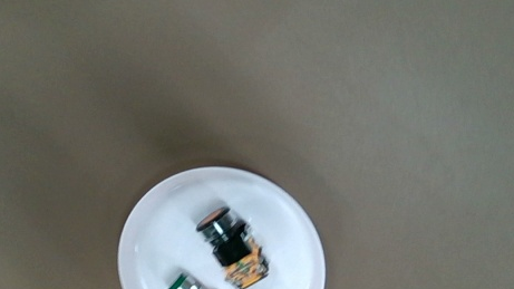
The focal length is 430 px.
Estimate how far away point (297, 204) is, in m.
0.355
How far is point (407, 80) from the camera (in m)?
0.330
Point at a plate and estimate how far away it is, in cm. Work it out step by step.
Location: (162, 244)
Endpoints: (118, 266), (323, 266)
Size in pixels = 323 - 118 = 205 px
True size ~ 18.3 cm
Distance = focal length * true size / size in pixels = 430 * 18.3 / 205 = 38.4 cm
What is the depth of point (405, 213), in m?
0.355
